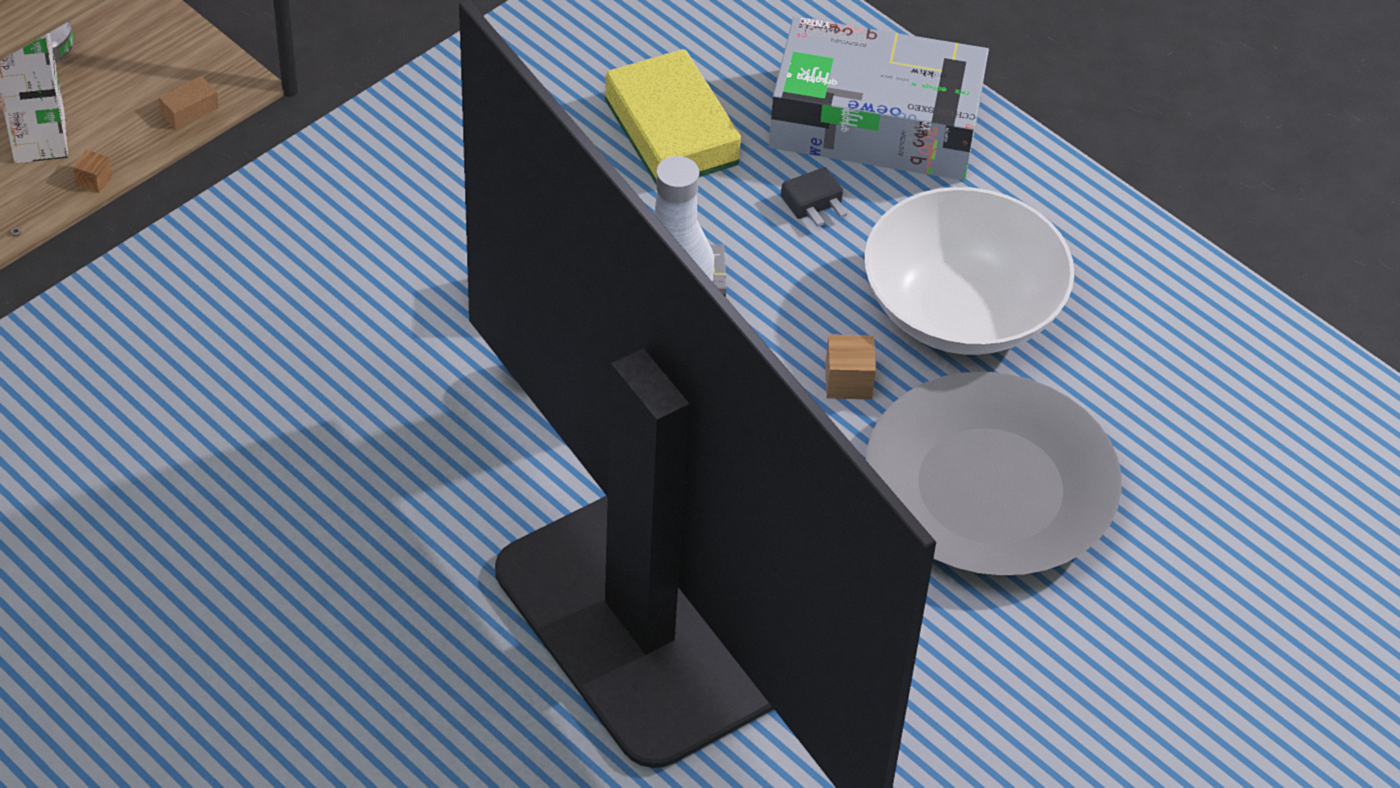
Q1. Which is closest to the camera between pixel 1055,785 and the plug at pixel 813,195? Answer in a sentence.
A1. Comparing pixel 1055,785 and the plug at pixel 813,195, the smaller distance from the camera belongs to pixel 1055,785.

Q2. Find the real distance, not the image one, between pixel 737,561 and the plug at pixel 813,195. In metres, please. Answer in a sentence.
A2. The distance of pixel 737,561 from the plug at pixel 813,195 is about 0.52 m.

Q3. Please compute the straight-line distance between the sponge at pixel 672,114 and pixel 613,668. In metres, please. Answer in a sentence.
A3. A straight line from the sponge at pixel 672,114 to pixel 613,668 would be 0.53 m long.

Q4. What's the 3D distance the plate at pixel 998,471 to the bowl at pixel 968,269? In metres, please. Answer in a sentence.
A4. The plate at pixel 998,471 and the bowl at pixel 968,269 sit about 0.20 m from each other.

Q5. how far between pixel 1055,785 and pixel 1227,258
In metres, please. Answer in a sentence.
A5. Going straight from pixel 1055,785 to pixel 1227,258 covers 0.53 m.

